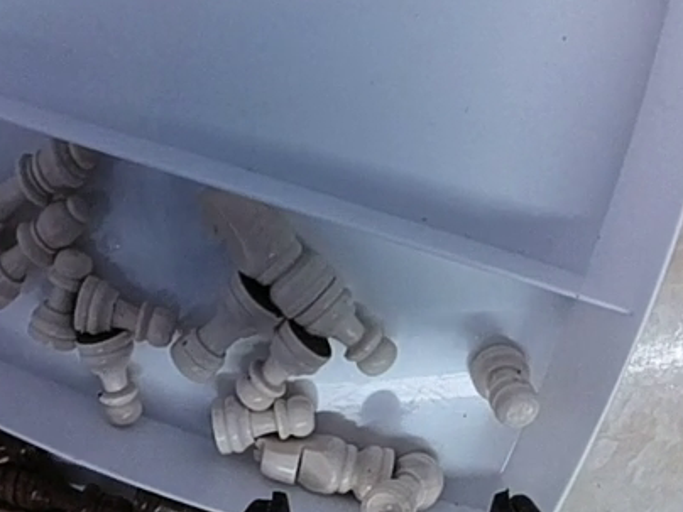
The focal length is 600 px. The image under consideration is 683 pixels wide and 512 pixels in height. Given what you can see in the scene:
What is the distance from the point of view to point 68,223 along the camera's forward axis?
0.15 meters

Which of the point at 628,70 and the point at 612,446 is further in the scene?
the point at 612,446

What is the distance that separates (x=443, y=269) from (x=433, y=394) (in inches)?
1.44

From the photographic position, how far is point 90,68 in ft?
0.49

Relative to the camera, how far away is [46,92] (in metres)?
0.15

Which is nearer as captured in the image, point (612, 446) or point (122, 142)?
point (122, 142)

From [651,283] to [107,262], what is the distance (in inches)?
5.57

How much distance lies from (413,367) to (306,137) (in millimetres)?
69

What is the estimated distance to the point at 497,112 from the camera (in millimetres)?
148

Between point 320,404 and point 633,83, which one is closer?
point 633,83

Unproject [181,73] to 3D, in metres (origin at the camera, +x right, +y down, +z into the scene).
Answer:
(-0.043, -0.048, 0.149)

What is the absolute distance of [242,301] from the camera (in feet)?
0.48

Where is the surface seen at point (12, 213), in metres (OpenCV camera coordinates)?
(-0.092, -0.011, 0.150)

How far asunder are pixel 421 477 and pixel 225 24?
133 millimetres

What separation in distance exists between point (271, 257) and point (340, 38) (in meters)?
0.06

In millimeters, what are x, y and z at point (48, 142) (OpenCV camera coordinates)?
(-76, -28, 141)

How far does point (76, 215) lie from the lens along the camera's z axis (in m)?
0.15

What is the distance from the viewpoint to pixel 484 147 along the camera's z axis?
0.15 metres

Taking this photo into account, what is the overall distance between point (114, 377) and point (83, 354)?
0.43 inches

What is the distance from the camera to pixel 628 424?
0.17m

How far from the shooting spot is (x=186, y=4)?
0.15m
